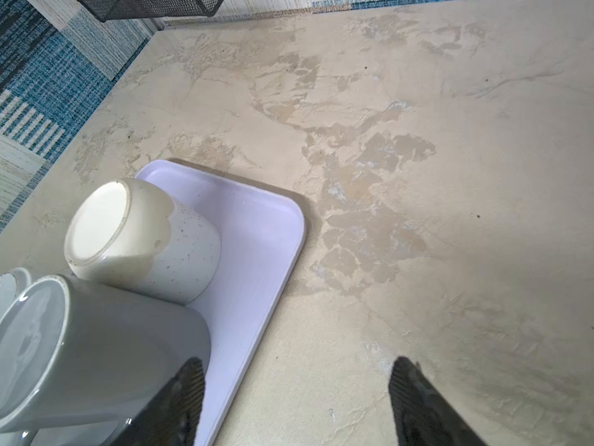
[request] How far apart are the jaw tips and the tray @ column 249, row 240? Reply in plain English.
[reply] The tray @ column 249, row 240 is located 18.2 cm from the end effector's fingertips.
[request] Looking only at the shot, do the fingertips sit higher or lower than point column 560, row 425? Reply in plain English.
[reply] In the shot, the fingertips appear higher than point column 560, row 425.
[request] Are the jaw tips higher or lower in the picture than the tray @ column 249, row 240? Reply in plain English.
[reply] The jaw tips are lower in the picture.
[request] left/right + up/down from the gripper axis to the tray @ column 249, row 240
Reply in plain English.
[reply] To line the gripper up with the tray @ column 249, row 240 in its own frame, it should move 4.3 cm left and 5.1 cm down.
